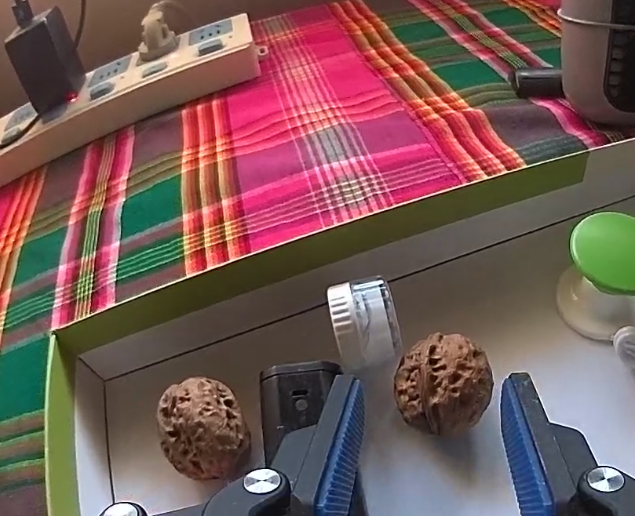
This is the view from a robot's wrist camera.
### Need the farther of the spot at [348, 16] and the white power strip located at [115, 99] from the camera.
the spot at [348, 16]

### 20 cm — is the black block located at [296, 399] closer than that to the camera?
yep

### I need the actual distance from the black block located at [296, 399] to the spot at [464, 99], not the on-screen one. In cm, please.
19.4 cm

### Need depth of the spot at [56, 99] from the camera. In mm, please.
302 mm

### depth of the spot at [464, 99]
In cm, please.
25.0 cm

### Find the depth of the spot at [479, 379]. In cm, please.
12.3 cm

